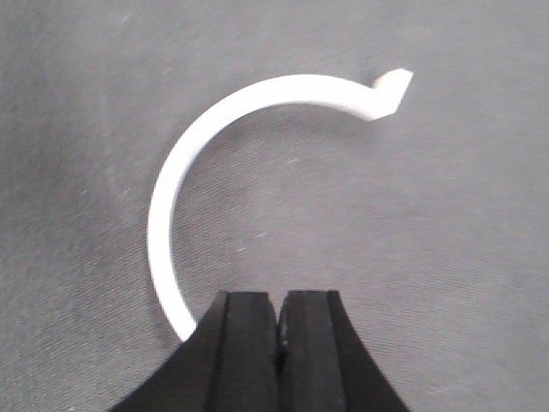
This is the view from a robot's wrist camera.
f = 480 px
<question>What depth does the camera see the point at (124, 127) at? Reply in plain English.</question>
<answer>Close to 24.2 centimetres.</answer>
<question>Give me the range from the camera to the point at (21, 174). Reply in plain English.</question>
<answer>Looks like 23.2 centimetres.</answer>
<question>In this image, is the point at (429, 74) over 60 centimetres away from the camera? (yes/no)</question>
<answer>no</answer>
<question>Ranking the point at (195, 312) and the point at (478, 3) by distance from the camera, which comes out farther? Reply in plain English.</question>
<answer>The point at (478, 3) sits farther back.</answer>
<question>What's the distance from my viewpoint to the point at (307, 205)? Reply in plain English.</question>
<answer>Looks like 25.6 centimetres.</answer>
